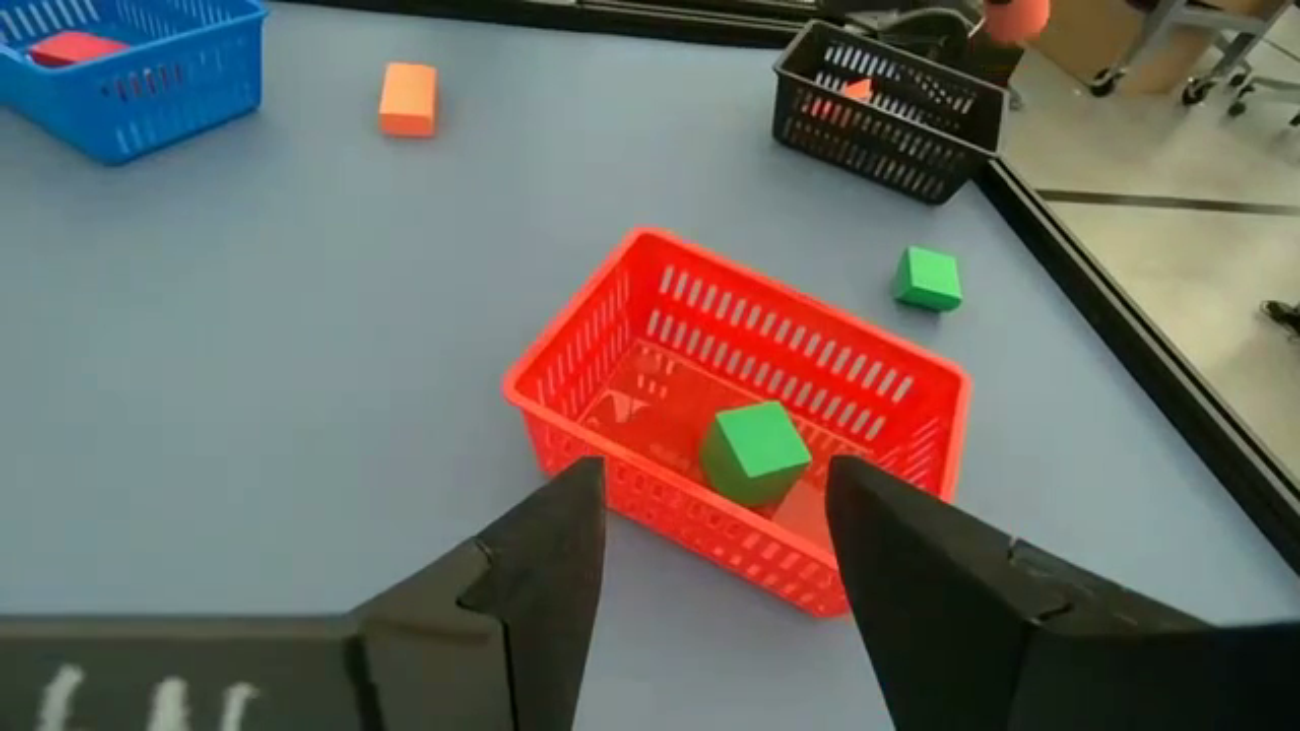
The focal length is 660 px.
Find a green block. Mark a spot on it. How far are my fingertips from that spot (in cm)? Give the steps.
Where the fingertips would meet: pixel (715, 481), depth ≈ 10.9 cm
Green block: pixel (756, 457), depth ≈ 25.1 cm
Ahead = object depth - fingertip depth = 25.1 - 10.9 = 14.2 cm
Right of the fingertips ≈ 3.0 cm
Down from the fingertips ≈ 1.5 cm
Total distance = sqrt(ahead^2 + right^2 + down^2) = sqrt(14.2^2 + 3.0^2 + 1.5^2) = 14.6 cm
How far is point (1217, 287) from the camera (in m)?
2.045
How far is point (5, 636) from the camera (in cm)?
3.4
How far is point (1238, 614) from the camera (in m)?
0.282
